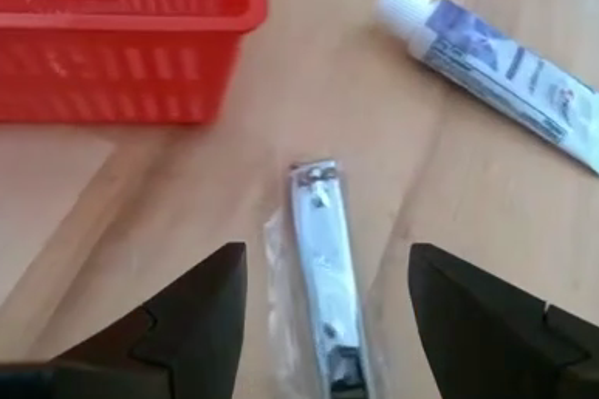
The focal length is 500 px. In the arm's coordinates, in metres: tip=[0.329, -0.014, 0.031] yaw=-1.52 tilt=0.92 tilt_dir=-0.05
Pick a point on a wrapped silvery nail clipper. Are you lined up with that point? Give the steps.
Wrapped silvery nail clipper: at (319, 293)
Spot straight below the gripper: (309, 317)
Error right in the picture: about 0.002 m
Error up in the picture: about 0.006 m
Picture right, in the arm's axes = (cos(yaw), sin(yaw)) = (cos(-1.52), sin(-1.52)) = (0.051, -0.999)
Picture up, in the arm's axes = (-sin(yaw), cos(yaw)) = (0.999, 0.051)
Move = error right * picture right + error up * picture up = 0.002 * (0.051, -0.999) + 0.006 * (0.999, 0.051) = (0.006, -0.002) m
New position = tip + move = (0.329, -0.014) + (0.006, -0.002) = (0.335, -0.016) m
Distance to move = sqrt(0.006^2 + (-0.002)^2) = 0.006 m
Lined up (within 0.02 m)? 0.006 < 0.02, so yes
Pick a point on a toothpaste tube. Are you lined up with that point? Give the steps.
Toothpaste tube: at (502, 67)
Spot straight below the gripper: (309, 317)
Error right in the picture: about 0.069 m
Error up in the picture: about 0.087 m
Picture right, in the arm's axes = (cos(yaw), sin(yaw)) = (cos(-1.52), sin(-1.52)) = (0.051, -0.999)
Picture up, in the arm's axes = (-sin(yaw), cos(yaw)) = (0.999, 0.051)
Move = error right * picture right + error up * picture up = 0.069 * (0.051, -0.999) + 0.087 * (0.999, 0.051) = (0.090, -0.064) m
New position = tip + move = (0.329, -0.014) + (0.090, -0.064) = (0.419, -0.078) m
Distance to move = sqrt(0.090^2 + (-0.064)^2) = 0.110 m
Lined up (within 0.02 m)? 0.110 >= 0.02, so no
